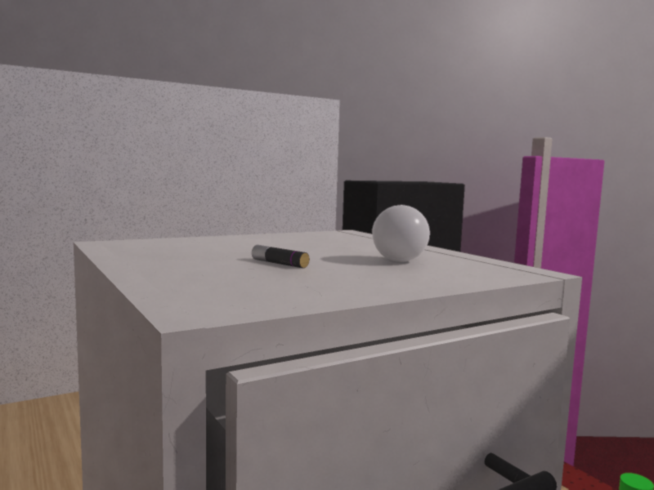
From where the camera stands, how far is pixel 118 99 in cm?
95.6

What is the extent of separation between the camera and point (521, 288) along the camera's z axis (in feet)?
1.025

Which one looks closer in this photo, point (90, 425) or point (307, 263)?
point (307, 263)

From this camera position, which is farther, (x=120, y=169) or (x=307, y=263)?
(x=120, y=169)

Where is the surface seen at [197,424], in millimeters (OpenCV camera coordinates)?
(-52, 72, 217)

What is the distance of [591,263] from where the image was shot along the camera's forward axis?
2.164m

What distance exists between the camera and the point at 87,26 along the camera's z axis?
2278 mm

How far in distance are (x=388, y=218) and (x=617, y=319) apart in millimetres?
2549

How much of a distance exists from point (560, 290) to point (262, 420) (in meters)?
0.209

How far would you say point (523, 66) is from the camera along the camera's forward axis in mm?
2340

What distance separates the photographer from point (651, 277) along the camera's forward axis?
2.489 metres

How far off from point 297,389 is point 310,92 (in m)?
2.232

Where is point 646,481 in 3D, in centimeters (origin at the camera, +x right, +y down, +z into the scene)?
(33.4, 24.8, 56.3)

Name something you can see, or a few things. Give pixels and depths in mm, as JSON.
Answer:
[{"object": "battery", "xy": [280, 256], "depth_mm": 350}]

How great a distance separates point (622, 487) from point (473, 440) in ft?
1.267

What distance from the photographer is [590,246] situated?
84.45 inches

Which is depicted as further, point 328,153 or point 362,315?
point 328,153

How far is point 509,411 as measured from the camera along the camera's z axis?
0.994 ft
